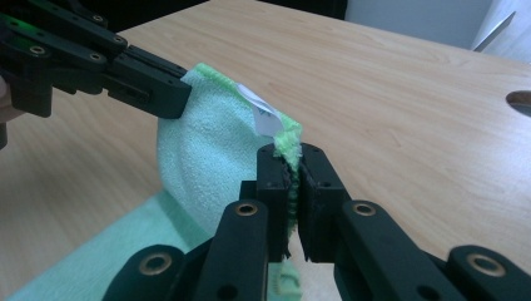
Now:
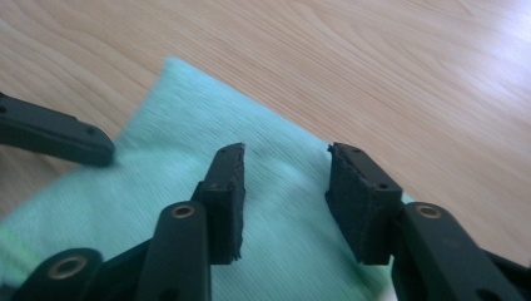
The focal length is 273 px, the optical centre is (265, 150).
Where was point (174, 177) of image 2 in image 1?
hidden
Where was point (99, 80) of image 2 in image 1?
[122, 178]
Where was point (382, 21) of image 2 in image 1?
[332, 146]
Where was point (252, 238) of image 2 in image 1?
out of view
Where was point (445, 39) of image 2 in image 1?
[376, 163]
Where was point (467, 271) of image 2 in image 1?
on the gripper
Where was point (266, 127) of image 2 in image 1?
hidden
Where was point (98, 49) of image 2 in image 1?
[126, 154]
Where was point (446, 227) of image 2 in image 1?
on the gripper
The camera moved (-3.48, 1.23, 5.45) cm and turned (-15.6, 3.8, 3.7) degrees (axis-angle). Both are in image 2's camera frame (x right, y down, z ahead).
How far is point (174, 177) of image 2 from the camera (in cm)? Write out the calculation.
In image 1: hidden, so can't triangulate
Depth ≈ 9.4 cm
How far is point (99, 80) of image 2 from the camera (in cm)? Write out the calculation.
In image 1: (122, 178)
Lens distortion: small
With the camera's turn undone = (122, 178) rotated by (15.6, -3.8, -3.7) degrees = (97, 113)
Shift in y = 113 - 80 = 33 px
Pixels from centre = 113 - 150 = -37 px
Depth = (focal length * move down - pixels from centre * move ahead) / shift = (273 * 1.23 - (-37) * 5.45) / 33 = (335.79 - (-201.65)) / 33 = 537.44 / 33 = 16.3 cm
